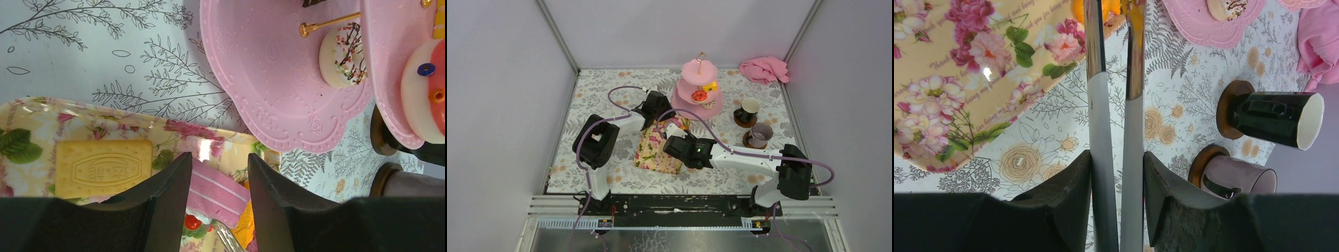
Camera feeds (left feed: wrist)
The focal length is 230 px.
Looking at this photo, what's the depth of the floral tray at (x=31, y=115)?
About 12.6 centimeters.
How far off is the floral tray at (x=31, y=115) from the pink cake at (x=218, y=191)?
About 13.3 centimeters.
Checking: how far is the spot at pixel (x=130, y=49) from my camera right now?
About 15.4 centimeters.
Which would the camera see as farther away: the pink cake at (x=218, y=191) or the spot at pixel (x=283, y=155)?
The spot at pixel (x=283, y=155).
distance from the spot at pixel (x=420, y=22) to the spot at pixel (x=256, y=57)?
About 11.8 centimeters.
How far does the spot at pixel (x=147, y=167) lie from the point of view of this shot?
About 15.7 centimeters.
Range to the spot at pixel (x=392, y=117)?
About 13.5 centimeters.
